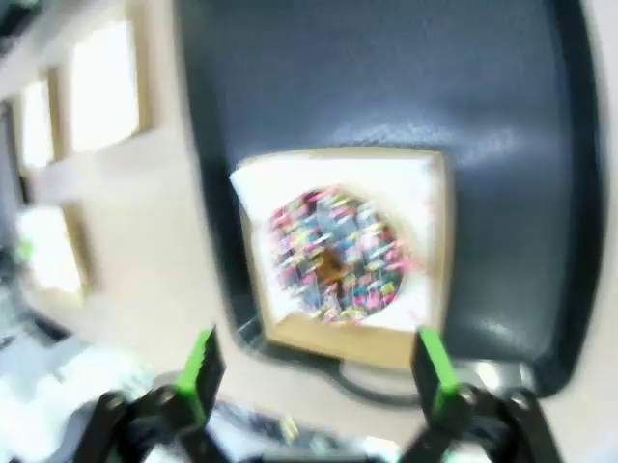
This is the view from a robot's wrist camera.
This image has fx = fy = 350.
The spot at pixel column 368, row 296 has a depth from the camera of 0.220 m.
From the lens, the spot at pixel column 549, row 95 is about 0.166 m away.
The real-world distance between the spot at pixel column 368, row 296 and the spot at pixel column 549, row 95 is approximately 0.175 m.
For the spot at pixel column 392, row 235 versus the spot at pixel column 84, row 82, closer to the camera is the spot at pixel column 392, row 235.
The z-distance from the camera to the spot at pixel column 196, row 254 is 0.341 m.
